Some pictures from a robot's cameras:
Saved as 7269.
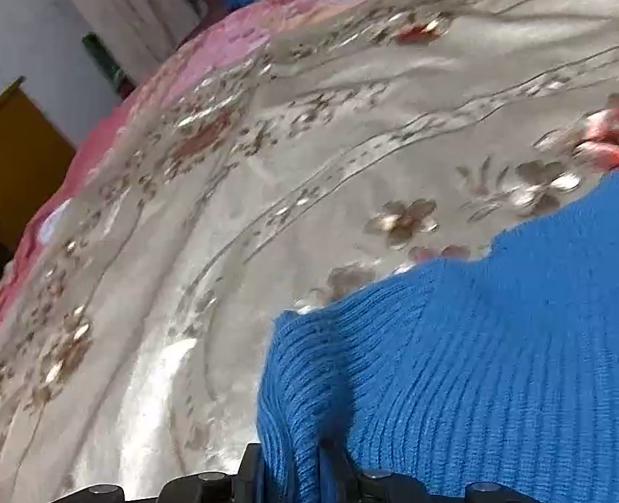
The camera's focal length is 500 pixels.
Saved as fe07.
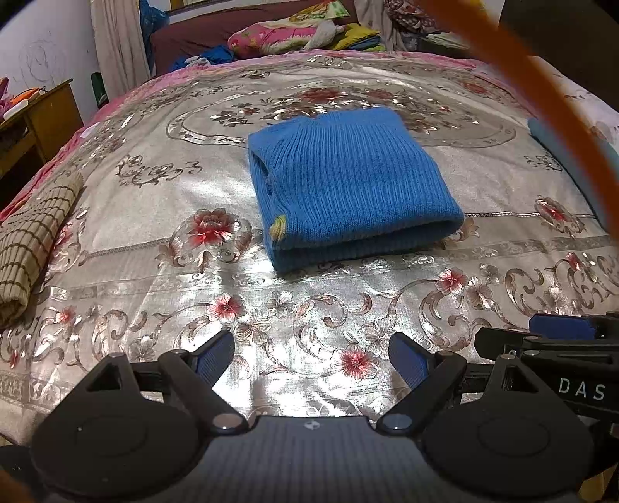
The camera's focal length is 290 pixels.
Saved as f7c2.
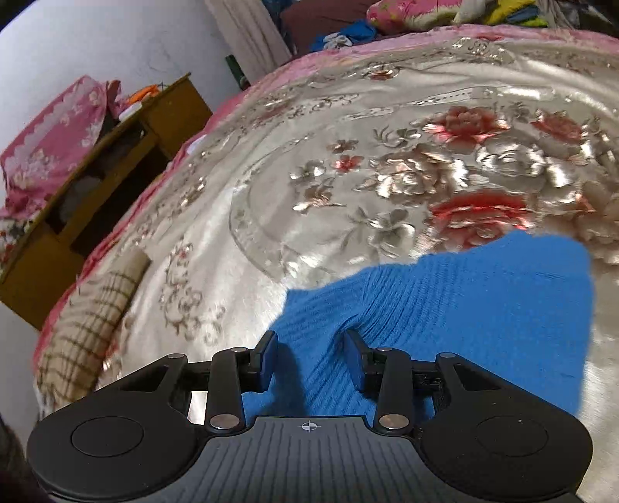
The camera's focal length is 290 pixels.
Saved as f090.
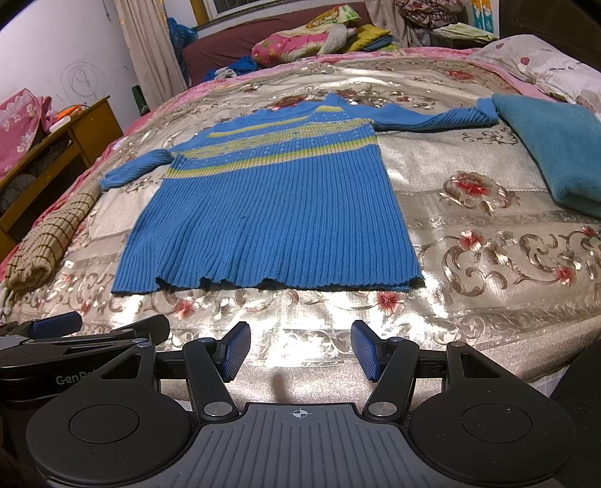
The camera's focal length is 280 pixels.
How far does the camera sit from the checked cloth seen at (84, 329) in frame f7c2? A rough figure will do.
31 centimetres.

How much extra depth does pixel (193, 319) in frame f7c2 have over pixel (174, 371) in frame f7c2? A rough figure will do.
19 centimetres.

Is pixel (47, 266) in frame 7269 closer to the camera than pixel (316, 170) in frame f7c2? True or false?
False.

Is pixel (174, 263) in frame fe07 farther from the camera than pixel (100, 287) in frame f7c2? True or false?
False.

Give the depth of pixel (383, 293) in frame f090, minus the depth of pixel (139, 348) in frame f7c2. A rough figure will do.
-7 centimetres.

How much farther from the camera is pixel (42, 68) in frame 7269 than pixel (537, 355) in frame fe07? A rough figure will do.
172 centimetres.

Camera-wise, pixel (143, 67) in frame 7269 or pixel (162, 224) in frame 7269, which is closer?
Pixel (162, 224) in frame 7269.

